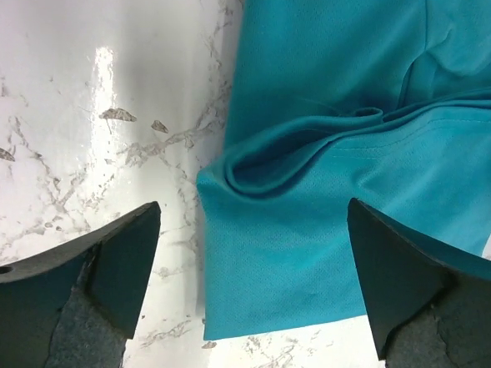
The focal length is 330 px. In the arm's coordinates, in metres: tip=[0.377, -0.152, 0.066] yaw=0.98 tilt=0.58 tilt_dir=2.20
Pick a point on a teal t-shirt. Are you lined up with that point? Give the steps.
Teal t-shirt: at (374, 94)
Going straight down, the gripper lands at: (246, 196)
Gap right in the picture ≈ 0.075 m
Gap up in the picture ≈ 0.046 m
Picture right, in the arm's axes = (cos(yaw), sin(yaw)) = (cos(0.98), sin(0.98)) = (0.557, 0.830)
Picture up, in the arm's axes = (-sin(yaw), cos(yaw)) = (-0.830, 0.557)
Move = gap right × picture right + gap up × picture up = 0.075 × (0.557, 0.830) + 0.046 × (-0.830, 0.557) = (0.004, 0.088) m
New position = tip + move = (0.377, -0.152) + (0.004, 0.088) = (0.381, -0.064) m
Distance to move = √(0.004² + 0.088²) = 0.088 m
Lined up (within 0.02 m)? 0.088 ≥ 0.02, so no
